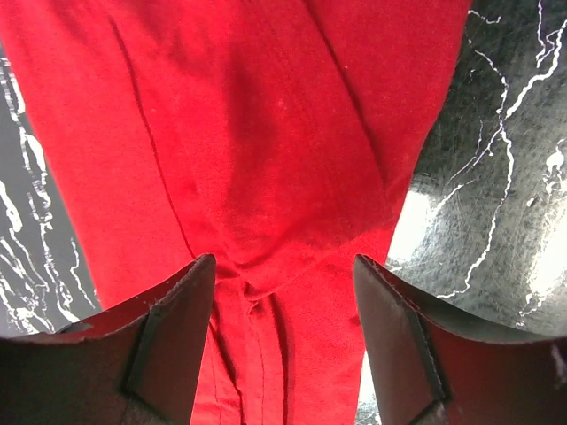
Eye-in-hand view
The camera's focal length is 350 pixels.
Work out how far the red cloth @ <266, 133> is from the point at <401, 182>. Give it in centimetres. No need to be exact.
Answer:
about 7 cm
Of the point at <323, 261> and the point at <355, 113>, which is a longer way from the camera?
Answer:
the point at <323, 261>
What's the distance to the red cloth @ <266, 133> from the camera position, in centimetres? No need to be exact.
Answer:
about 16 cm
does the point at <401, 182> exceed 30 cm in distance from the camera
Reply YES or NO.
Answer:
NO
